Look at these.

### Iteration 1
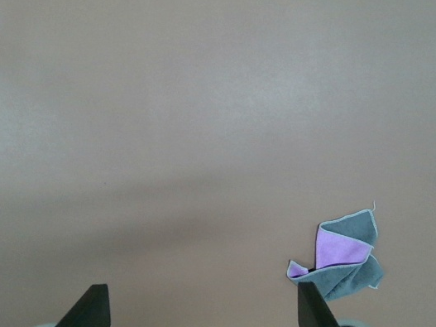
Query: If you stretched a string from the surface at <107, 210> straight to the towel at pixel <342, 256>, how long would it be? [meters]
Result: 0.493
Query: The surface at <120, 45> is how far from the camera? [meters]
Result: 0.621

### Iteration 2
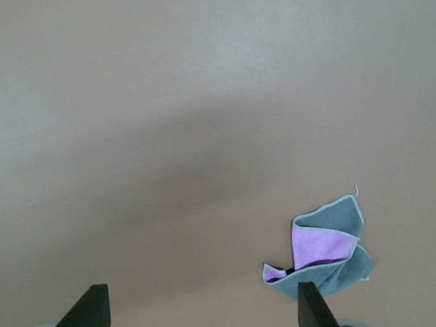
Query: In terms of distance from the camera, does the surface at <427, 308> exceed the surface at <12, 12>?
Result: yes

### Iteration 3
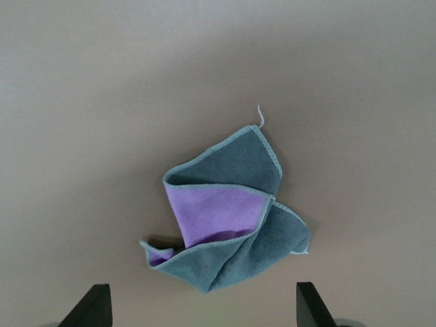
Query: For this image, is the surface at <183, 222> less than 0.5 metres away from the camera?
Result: yes
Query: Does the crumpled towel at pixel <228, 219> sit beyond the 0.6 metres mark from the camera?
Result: no
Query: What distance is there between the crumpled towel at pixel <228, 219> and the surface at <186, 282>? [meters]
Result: 0.124
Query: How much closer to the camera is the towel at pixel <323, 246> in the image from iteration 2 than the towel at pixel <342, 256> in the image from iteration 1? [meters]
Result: 0.092
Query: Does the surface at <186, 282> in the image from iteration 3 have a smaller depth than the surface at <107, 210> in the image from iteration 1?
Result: yes

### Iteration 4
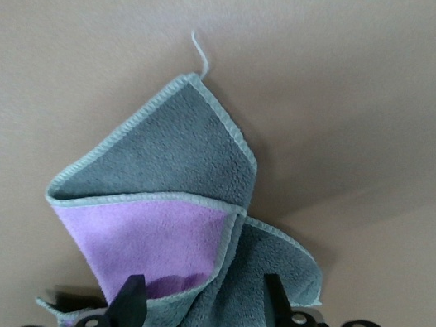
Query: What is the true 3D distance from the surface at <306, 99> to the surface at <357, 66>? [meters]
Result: 0.029
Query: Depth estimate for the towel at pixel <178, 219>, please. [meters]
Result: 0.194
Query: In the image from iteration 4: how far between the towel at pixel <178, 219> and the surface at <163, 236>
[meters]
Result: 0.018

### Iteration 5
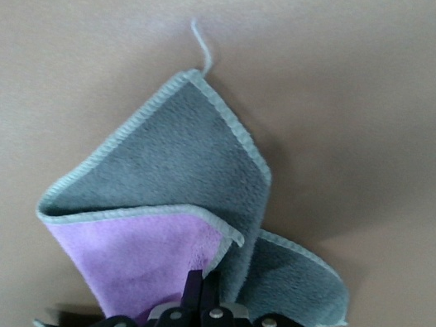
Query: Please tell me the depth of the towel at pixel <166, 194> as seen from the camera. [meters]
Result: 0.168
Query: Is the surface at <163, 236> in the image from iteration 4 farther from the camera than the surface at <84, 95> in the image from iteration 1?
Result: no
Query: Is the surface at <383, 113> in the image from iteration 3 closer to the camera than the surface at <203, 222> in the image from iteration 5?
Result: no
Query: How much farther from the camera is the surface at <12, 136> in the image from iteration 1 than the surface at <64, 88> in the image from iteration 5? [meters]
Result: 0.493
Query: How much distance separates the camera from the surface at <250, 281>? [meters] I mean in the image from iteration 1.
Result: 0.667
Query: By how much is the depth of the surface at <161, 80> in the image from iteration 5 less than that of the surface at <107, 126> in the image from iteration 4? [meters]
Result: 0.035
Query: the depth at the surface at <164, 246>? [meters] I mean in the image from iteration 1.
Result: 0.663
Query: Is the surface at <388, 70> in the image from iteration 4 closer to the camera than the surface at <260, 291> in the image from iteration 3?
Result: yes
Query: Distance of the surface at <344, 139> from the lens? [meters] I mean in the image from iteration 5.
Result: 0.149
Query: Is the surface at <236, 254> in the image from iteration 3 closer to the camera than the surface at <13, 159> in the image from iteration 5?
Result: no
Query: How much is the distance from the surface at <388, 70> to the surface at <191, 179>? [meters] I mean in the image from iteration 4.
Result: 0.119
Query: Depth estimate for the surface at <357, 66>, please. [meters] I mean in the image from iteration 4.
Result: 0.159
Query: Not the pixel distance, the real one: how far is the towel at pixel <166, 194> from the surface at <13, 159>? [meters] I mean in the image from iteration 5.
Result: 0.084
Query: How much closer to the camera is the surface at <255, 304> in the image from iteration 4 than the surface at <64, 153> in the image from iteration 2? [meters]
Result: 0.320
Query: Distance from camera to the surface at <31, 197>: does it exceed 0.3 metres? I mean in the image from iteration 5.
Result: no
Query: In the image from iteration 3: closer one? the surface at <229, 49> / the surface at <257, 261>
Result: surface at <229, 49>
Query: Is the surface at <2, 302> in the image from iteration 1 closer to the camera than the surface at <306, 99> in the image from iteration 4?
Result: no
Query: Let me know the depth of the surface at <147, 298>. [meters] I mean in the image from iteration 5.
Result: 0.192
